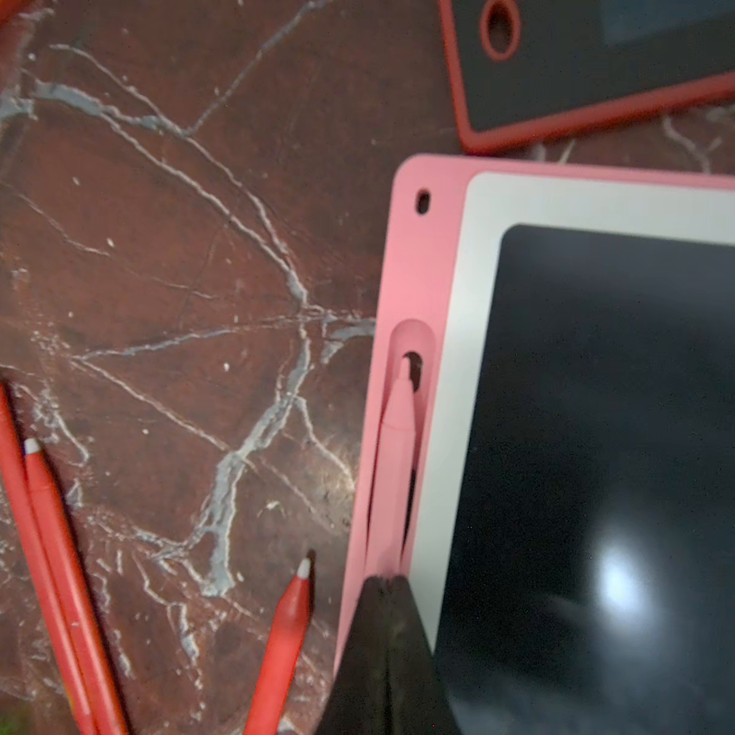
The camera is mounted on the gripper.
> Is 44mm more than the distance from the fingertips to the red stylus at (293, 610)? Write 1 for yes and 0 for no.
1
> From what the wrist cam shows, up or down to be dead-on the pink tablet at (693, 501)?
up
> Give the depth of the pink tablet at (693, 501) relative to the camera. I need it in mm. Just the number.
82
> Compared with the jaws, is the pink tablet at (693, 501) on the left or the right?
right
